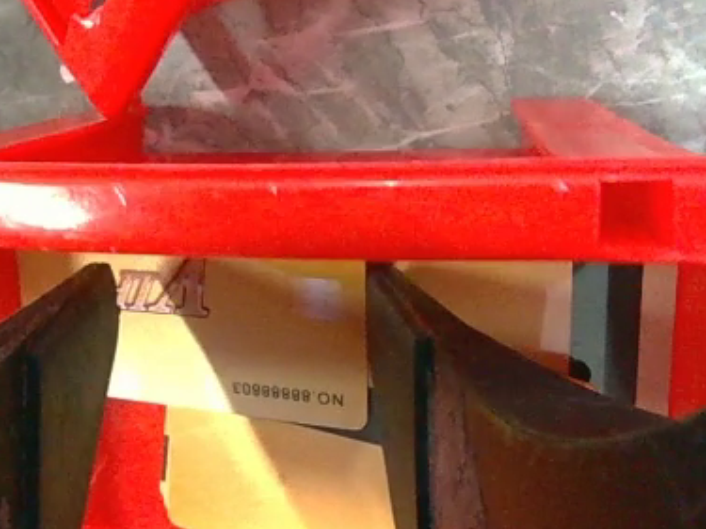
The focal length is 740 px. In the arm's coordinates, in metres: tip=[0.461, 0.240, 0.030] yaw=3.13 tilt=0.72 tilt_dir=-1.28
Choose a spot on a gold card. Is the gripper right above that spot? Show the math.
Gold card: pixel (230, 336)
Going straight down, the gripper lands at: (253, 272)
Gap right in the picture ≈ -0.002 m
Gap up in the picture ≈ -0.010 m
Picture right, in the arm's axes = (cos(yaw), sin(yaw)) = (cos(3.13), sin(3.13)) = (-1.000, 0.012)
Picture up, in the arm's axes = (-sin(yaw), cos(yaw)) = (-0.012, -1.000)
Move = gap right × picture right + gap up × picture up = -0.002 × (-1.000, 0.012) + (-0.010) × (-0.012, -1.000) = (0.002, 0.010) m
Target = tip + move = (0.461, 0.240) + (0.002, 0.010) = (0.463, 0.250) m
Distance to move = √(0.002² + 0.010²) = 0.010 m
Lined up (within 0.02 m)? 0.010 < 0.02, so yes
